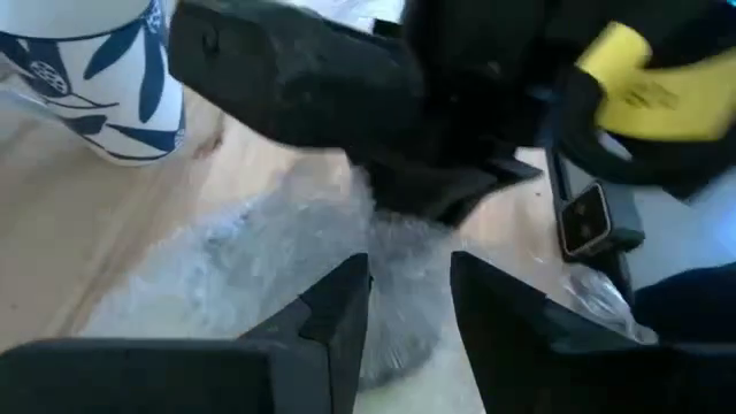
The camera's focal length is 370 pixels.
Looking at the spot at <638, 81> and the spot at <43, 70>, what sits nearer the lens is the spot at <638, 81>.
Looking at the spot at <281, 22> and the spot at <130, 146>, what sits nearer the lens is the spot at <281, 22>.
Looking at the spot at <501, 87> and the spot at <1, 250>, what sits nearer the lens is the spot at <501, 87>.
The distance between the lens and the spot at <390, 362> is 8.6 inches.
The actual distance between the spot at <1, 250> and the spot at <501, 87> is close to 11.3 inches.
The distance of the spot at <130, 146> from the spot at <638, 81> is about 10.7 inches.
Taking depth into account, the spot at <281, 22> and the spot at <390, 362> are 7.7 inches apart.
